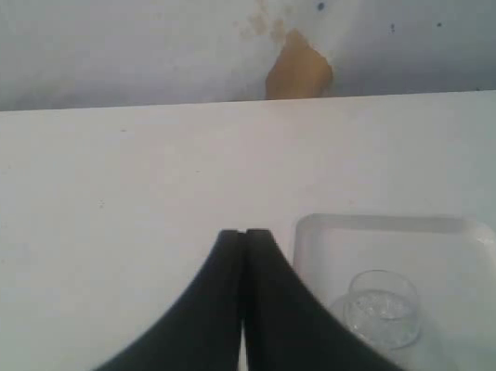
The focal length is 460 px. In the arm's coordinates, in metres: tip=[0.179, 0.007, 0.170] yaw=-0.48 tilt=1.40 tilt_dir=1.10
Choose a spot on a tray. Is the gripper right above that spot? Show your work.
Tray: at (462, 257)
Spot straight below the gripper: below the picture
Error right in the picture ≈ 0.173 m
Error up in the picture ≈ 0.192 m
Picture right, in the arm's axes = (cos(yaw), sin(yaw)) = (cos(-0.48), sin(-0.48)) = (0.887, -0.462)
Picture up, in the arm's axes = (-sin(yaw), cos(yaw)) = (0.462, 0.887)
Move = error right × picture right + error up × picture up = 0.173 × (0.887, -0.462) + 0.192 × (0.462, 0.887) = (0.242, 0.090) m
Goal = tip + move = (0.179, 0.007) + (0.242, 0.090) = (0.421, 0.097) m
Distance to move = √(0.242² + 0.090²) = 0.258 m
Lined up (within 0.02 m)? 0.258 ≥ 0.02, so no
